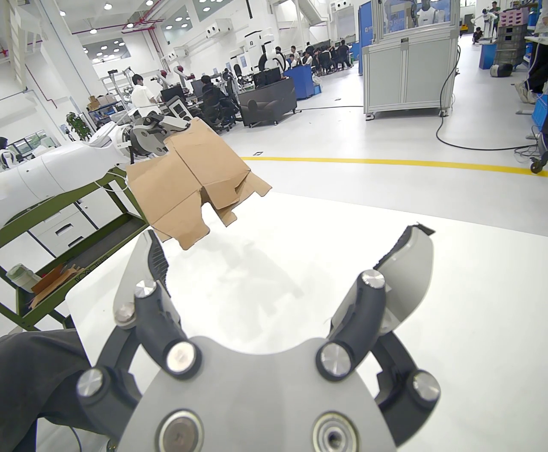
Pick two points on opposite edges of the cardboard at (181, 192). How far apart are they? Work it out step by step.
Actual size ≈ 15.9 cm
Endpoints: (147, 218), (235, 153)
Size in pixels = √((235 - 147)² + (218 - 153)²) = 109 px
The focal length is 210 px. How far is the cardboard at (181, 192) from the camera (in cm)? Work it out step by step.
Depth = focal length × actual size / size in pixels = 210 × 15.9 / 109 = 30.6 cm
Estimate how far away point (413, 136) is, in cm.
204.3
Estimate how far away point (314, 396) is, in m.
0.052
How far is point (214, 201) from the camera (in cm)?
28.5
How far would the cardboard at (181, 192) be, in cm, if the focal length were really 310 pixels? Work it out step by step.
Depth = focal length × actual size / size in pixels = 310 × 15.9 / 109 = 45.2 cm
